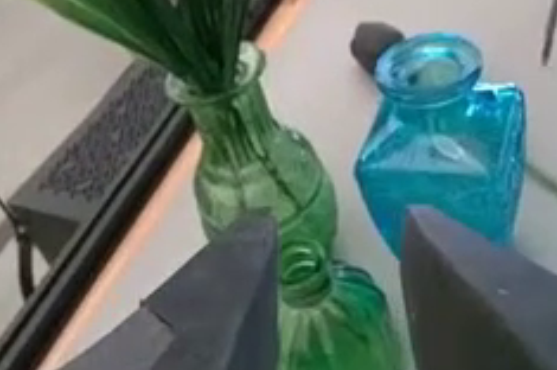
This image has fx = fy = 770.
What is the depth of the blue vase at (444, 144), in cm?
34.6
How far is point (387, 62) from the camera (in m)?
0.35
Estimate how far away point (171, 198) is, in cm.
52.1
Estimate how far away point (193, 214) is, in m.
0.50
